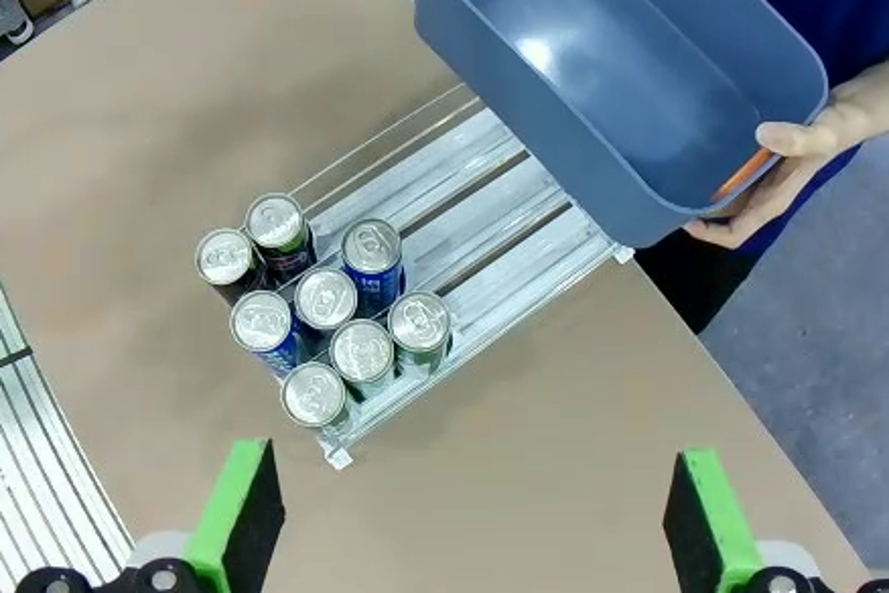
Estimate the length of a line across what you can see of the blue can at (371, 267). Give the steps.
Physical span ≈ 4.6 cm
Endpoints: (345, 270), (400, 264)
Span in the image = sqrt((400 - 345)^2 + (270 - 264)^2) = 55 px
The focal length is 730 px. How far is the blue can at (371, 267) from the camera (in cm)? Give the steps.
Distance from the camera = focal length * physical span / span in the image = 730 * 4.6 / 55 = 61.1 cm
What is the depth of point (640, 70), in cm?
57.0
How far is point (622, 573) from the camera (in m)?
0.67
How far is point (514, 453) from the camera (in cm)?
69.9
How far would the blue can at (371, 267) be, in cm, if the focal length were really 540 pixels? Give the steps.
Distance from the camera = focal length * physical span / span in the image = 540 * 4.6 / 55 = 45.2 cm
